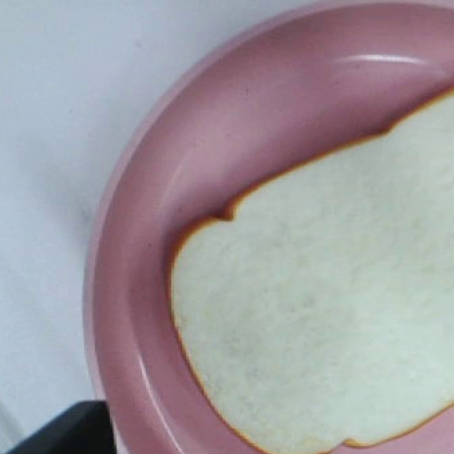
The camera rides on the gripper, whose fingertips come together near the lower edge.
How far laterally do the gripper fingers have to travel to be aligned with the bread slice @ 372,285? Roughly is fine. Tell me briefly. 19 millimetres to the right or so.
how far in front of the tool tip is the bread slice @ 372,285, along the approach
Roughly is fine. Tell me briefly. Approximately 104 millimetres.
